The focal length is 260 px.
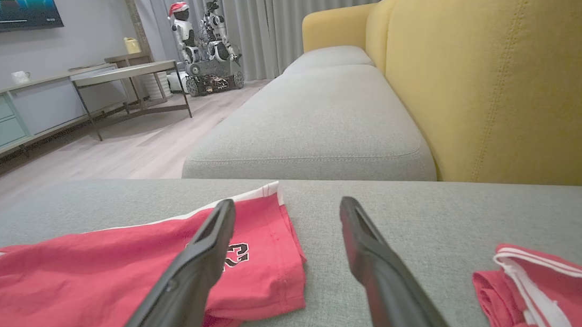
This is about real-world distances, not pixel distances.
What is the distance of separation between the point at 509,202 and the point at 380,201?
13.4 cm

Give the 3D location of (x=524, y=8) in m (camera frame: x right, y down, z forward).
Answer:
(0.297, -0.198, 0.341)

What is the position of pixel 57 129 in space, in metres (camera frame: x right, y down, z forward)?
(-1.828, -0.271, 1.992)

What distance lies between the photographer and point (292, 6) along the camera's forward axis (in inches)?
130.80

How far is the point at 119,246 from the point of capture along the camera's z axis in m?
0.221

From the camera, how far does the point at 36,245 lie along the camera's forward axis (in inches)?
8.28

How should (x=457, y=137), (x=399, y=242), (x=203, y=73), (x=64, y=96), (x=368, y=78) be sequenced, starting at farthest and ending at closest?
1. (x=203, y=73)
2. (x=64, y=96)
3. (x=368, y=78)
4. (x=457, y=137)
5. (x=399, y=242)

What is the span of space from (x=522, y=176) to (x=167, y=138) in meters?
1.906

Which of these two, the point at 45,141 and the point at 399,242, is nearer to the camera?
the point at 399,242

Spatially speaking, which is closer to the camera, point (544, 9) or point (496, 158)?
point (544, 9)

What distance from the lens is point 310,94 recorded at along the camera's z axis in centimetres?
85.1

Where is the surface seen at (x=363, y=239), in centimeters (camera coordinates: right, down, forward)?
(2.3, 2.4, 8.2)

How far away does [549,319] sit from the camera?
0.443ft

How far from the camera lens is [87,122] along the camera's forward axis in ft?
7.993

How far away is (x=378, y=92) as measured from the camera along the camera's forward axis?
849 millimetres

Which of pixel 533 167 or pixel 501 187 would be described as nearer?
pixel 501 187

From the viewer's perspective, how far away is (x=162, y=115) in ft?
8.272

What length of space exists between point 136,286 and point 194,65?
3.412m

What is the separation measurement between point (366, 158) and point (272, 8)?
135.76 inches

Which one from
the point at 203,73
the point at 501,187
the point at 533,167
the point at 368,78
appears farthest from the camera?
the point at 203,73

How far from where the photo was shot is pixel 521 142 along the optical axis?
393 millimetres

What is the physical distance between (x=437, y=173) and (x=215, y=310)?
521 millimetres

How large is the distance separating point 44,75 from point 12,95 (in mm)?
529
